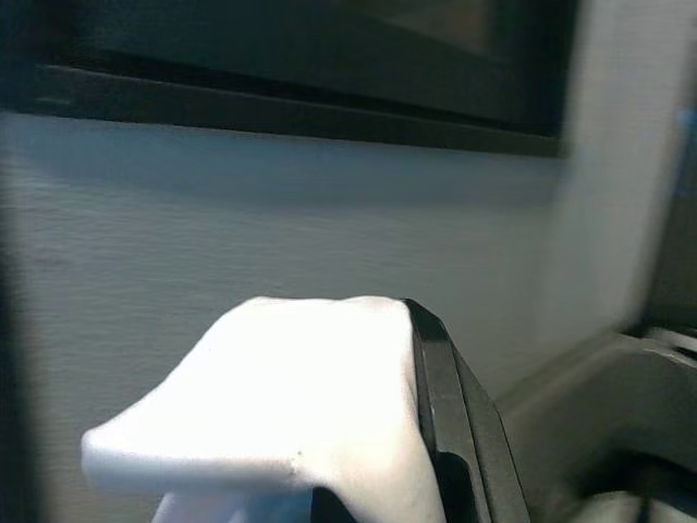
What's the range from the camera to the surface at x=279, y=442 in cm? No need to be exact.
The photo places the surface at x=279, y=442 at a depth of 6 centimeters.
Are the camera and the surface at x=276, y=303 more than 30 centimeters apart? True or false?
False
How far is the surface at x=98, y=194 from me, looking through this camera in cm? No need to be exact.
The surface at x=98, y=194 is at a depth of 24 centimeters.
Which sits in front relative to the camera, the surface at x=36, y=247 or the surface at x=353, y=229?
In the comparison between the surface at x=36, y=247 and the surface at x=353, y=229, the closer to the camera is the surface at x=36, y=247.
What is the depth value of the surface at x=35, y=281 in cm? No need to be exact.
The range from the camera to the surface at x=35, y=281 is 23 centimeters.
